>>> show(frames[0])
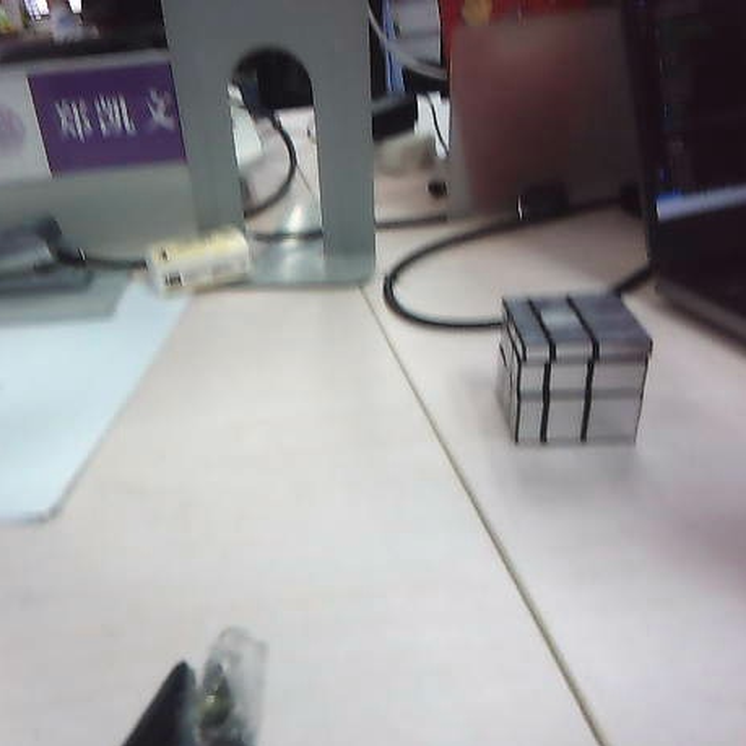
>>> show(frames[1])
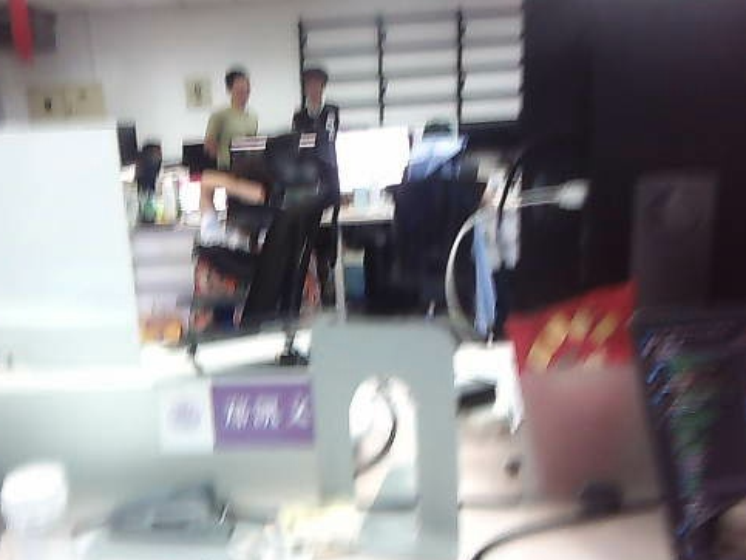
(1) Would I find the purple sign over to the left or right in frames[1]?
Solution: left
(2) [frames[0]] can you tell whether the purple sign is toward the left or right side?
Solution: left
